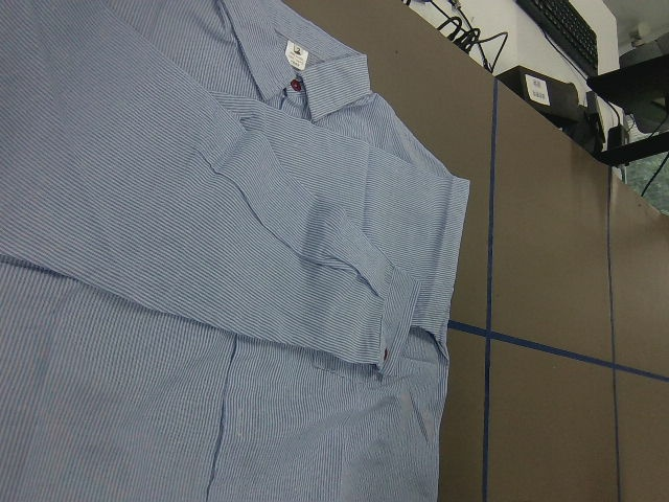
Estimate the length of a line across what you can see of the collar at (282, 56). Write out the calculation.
Actual size ≈ 12.8 cm
Edge pixels: (232, 25), (352, 101)
Size in pixels = √((352 - 232)² + (101 - 25)²) = 142 px
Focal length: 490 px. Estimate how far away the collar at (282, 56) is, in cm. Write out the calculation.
Distance = focal length · actual size / size in pixels = 490 · 12.8 / 142 = 44.2 cm
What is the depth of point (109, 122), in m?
0.316
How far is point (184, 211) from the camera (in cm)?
33.8
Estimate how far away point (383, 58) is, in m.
0.523
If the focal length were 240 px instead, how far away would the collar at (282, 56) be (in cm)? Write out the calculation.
Distance = focal length · actual size / size in pixels = 240 · 12.8 / 142 = 21.6 cm
